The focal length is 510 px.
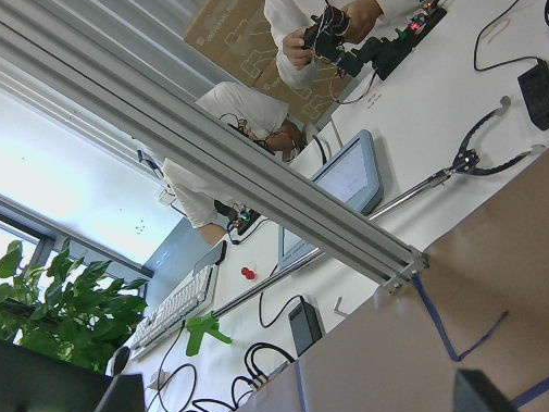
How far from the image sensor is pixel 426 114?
0.977m

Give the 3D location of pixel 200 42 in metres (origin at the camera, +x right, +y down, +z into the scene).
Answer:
(-0.425, -0.938, 2.884)

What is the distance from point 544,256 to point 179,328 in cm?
106.2

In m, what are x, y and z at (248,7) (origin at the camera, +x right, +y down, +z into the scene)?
(-0.147, -1.119, 2.828)

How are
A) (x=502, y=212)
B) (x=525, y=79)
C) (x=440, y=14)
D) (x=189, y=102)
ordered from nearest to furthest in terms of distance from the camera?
1. (x=189, y=102)
2. (x=502, y=212)
3. (x=525, y=79)
4. (x=440, y=14)

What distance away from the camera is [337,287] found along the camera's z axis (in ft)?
3.041

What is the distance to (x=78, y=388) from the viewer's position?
1.039 meters

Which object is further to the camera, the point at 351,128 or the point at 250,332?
the point at 351,128

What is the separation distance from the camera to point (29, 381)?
100.9 cm

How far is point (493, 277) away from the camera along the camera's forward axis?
22.90 inches

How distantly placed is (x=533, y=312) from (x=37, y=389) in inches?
37.20

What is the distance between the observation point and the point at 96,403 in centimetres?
107.4

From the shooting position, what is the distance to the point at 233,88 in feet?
5.297

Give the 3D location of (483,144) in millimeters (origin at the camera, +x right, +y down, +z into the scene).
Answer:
(331, -98, 812)

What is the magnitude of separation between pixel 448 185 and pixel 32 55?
0.633 meters

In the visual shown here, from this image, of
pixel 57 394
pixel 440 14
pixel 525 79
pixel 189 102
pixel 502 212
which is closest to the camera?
pixel 189 102

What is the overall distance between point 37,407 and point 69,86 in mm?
854

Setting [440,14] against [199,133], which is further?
[440,14]

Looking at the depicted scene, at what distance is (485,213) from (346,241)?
17.7 cm

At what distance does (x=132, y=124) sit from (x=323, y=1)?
110.2 cm

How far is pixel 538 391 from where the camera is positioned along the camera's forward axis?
481mm

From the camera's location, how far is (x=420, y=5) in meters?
1.325
